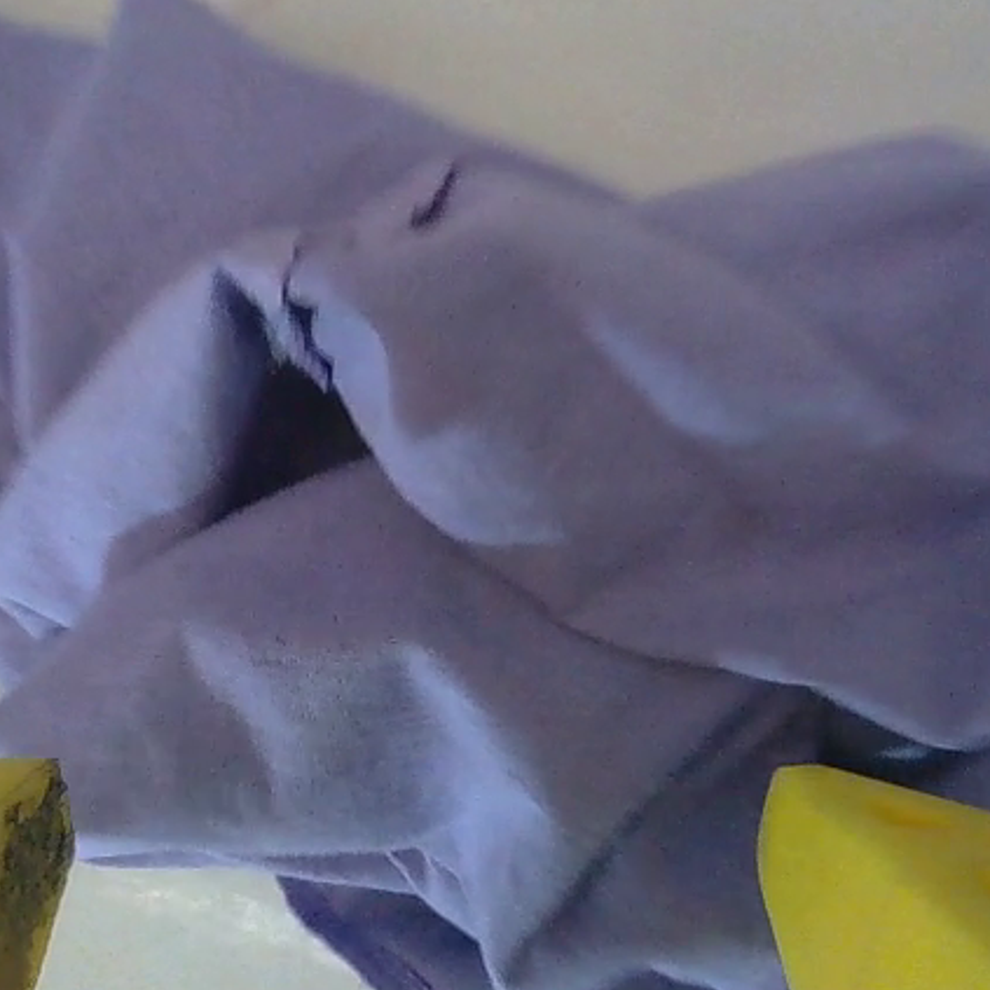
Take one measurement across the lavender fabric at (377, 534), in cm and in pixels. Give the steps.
Real span ≈ 15.7 cm
Edges: (303, 919), (456, 133)
Span in the image = √((456 − 303)² + (919 − 133)²) = 801 px
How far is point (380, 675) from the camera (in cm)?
11.8
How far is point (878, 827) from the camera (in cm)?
7.6
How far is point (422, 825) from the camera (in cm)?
12.6
